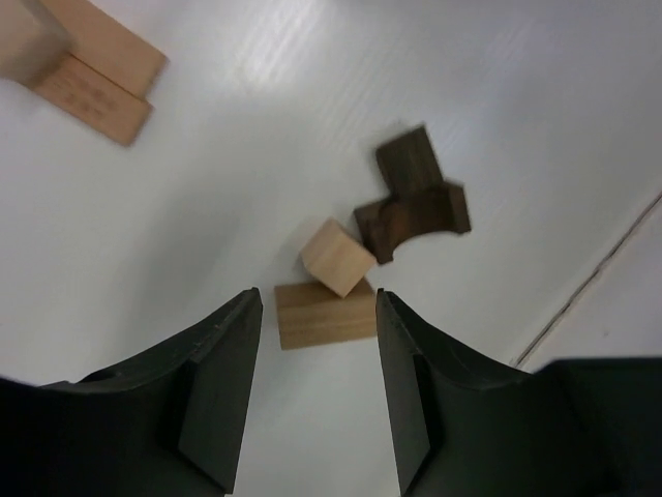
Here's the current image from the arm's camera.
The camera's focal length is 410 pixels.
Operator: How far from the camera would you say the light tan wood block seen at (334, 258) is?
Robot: 22.7 cm.
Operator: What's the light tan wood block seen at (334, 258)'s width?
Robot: 3.8 cm.
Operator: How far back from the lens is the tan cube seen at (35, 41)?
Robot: 15.9 cm.
